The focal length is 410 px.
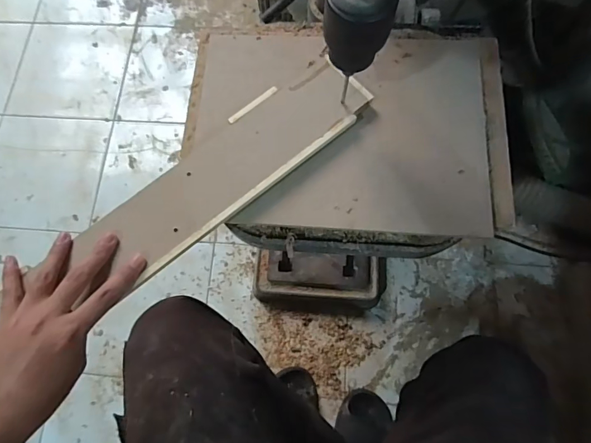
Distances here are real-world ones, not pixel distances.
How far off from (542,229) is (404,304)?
1.110 feet

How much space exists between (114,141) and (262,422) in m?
0.80

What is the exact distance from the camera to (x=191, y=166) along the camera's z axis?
0.38 meters

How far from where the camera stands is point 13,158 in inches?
38.85

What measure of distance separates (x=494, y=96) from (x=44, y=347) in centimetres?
47.3

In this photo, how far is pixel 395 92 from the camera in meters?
0.41

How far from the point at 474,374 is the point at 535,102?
64.6 centimetres

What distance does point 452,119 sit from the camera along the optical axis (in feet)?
1.32

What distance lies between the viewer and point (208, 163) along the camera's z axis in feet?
1.25

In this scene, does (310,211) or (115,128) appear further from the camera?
(115,128)

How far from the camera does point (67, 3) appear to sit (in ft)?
3.74

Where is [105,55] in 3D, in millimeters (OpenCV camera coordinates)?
(-517, -452, 1084)

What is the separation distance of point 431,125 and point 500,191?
9.0 centimetres

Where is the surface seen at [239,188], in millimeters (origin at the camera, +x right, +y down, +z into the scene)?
(-52, -30, 376)

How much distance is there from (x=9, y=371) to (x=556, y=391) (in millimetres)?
878

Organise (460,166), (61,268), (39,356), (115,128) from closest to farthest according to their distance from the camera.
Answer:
(39,356), (61,268), (460,166), (115,128)

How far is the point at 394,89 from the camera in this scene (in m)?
0.41

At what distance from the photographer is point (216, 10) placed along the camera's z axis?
1117 millimetres

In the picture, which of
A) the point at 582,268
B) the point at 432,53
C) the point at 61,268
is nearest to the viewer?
the point at 61,268

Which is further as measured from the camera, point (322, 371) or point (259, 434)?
point (322, 371)

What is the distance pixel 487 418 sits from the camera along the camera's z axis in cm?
46.0

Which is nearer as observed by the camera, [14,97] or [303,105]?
[303,105]

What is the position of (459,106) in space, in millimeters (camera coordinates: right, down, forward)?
(157, -111, 407)
